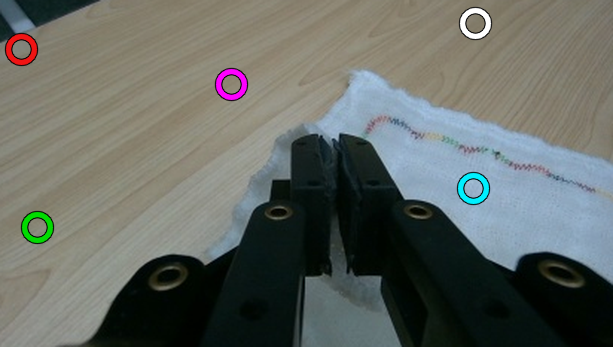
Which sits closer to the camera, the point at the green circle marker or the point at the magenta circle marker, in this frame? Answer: Going with the point at the green circle marker.
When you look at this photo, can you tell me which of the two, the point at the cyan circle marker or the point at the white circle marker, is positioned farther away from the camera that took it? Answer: The point at the white circle marker is deeper.
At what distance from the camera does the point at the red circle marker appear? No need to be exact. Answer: It's 228 mm away.
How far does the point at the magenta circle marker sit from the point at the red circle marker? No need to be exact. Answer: Approximately 155 mm.
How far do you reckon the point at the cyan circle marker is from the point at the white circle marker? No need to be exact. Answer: They're about 161 mm apart.
